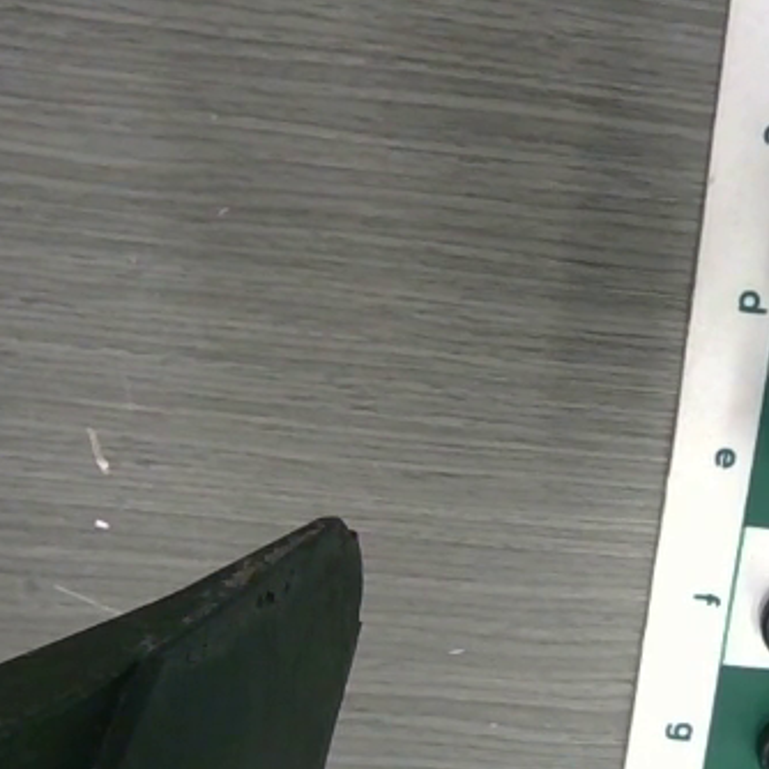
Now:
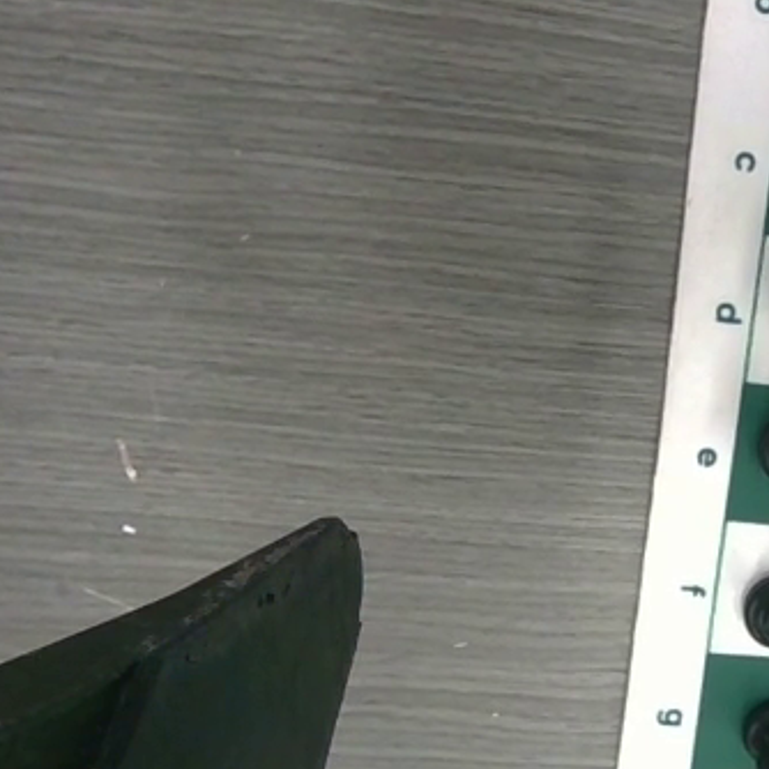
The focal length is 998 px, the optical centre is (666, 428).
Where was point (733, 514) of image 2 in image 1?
[751, 519]
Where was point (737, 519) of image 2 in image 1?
[756, 524]
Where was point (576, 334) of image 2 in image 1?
[585, 323]
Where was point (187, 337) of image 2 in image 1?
[161, 319]
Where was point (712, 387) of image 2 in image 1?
[732, 383]
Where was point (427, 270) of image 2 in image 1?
[422, 250]
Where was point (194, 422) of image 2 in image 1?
[170, 411]
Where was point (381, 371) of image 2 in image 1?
[371, 360]
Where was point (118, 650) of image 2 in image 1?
on the gripper
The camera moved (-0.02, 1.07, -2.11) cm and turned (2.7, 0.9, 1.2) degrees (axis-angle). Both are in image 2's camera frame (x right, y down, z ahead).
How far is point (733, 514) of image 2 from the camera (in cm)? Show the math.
Match in image 1: (751, 519)
Lens distortion: small
With the camera's turn undone = (751, 519) rotated by (-2.7, -0.9, -1.2) degrees = (738, 565)
Parallax in y = 565 - 514 = 51 px
Pixels from centre = 565 - 428 = 137 px
Depth = (focal length * move down - pixels from centre * move ahead) / parallax = (998 * 1.07 - 137 * (-2.11)) / 51 = (1067.86 - (-289.07)) / 51 = 1356.93 / 51 = 26.6 cm
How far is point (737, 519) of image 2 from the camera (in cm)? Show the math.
Match in image 1: (756, 524)
Lens distortion: small
With the camera's turn undone = (756, 524) rotated by (-2.7, -0.9, -1.2) degrees = (743, 570)
Parallax in y = 570 - 519 = 51 px
Pixels from centre = 570 - 428 = 142 px
Depth = (focal length * move down - pixels from centre * move ahead) / parallax = (998 * 1.07 - 142 * (-2.11)) / 51 = (1067.86 - (-299.62)) / 51 = 1367.48 / 51 = 26.8 cm
